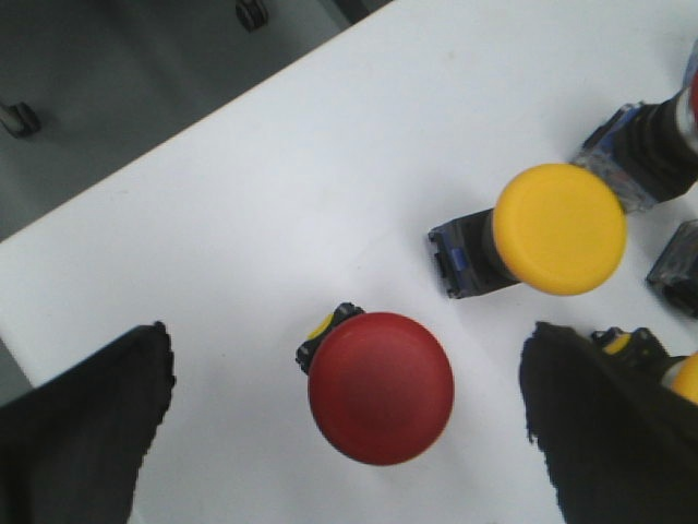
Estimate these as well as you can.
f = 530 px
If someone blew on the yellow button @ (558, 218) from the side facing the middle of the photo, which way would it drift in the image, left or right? right
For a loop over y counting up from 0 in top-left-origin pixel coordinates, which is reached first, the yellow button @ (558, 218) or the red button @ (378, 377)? the yellow button
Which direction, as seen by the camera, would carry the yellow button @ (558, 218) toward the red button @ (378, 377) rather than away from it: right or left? left
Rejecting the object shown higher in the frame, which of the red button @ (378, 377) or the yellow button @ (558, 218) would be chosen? the red button
